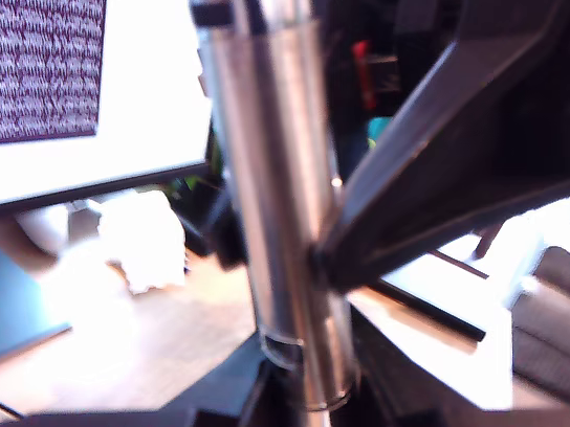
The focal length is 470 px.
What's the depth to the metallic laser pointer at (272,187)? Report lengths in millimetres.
About 66 millimeters
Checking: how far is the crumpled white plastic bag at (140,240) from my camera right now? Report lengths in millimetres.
About 540 millimeters
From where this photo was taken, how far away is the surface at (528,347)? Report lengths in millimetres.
About 1385 millimeters
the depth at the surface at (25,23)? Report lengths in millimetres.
About 337 millimeters
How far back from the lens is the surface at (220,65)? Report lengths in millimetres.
About 60 millimeters
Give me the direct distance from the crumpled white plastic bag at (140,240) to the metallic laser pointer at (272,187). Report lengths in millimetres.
About 502 millimeters
